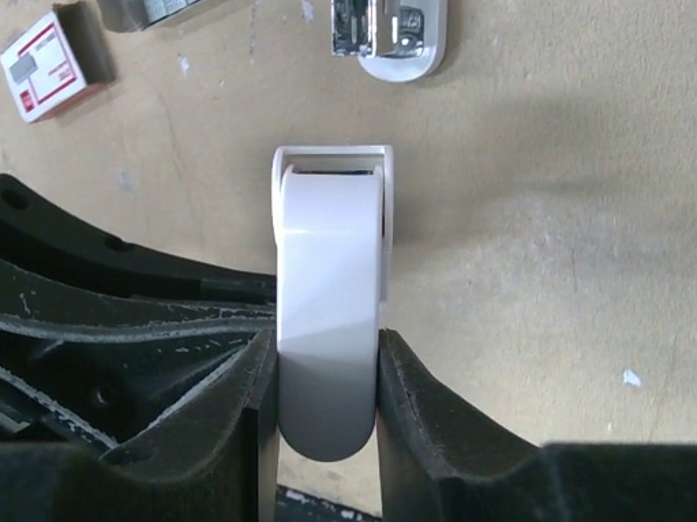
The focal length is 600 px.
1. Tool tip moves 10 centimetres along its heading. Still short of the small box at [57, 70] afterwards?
Yes
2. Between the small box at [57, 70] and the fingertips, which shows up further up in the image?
The small box at [57, 70]
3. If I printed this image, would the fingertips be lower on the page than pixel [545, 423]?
No
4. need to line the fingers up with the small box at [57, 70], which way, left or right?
Left
